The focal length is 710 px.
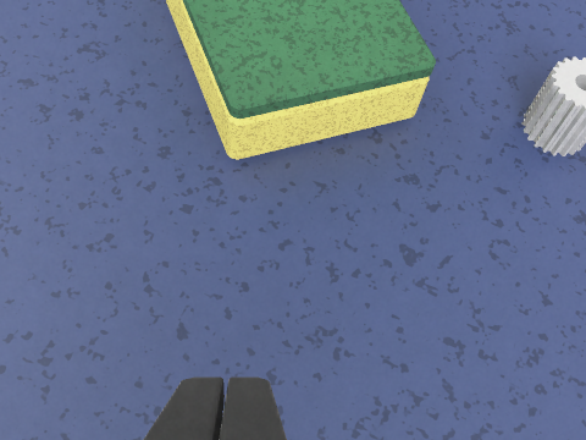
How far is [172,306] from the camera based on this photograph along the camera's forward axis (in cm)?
18.8

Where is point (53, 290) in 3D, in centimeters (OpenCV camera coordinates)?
(-6.3, 1.8, 18.7)

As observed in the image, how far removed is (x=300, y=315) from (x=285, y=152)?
5.4cm

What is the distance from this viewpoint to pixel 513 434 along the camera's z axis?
7.12 inches

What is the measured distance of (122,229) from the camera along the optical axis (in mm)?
198

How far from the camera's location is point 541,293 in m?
0.20

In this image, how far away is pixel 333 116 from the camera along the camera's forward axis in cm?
21.1

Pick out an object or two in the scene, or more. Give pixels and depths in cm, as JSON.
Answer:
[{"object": "gear", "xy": [570, 105], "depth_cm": 21.2}, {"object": "sponge", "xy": [302, 67], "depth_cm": 20.1}]

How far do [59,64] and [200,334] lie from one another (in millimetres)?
102

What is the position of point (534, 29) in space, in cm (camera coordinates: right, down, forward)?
(8.8, -6.9, 25.8)

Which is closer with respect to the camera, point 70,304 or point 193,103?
point 70,304

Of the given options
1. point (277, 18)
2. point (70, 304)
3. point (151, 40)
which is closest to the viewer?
point (70, 304)

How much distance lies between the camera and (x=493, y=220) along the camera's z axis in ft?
0.70

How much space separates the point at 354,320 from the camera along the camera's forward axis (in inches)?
7.56

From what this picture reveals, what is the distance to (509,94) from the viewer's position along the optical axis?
24.1cm

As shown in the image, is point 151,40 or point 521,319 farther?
point 151,40

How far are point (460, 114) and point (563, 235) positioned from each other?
0.05 m

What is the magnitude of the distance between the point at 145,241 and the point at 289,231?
41 millimetres
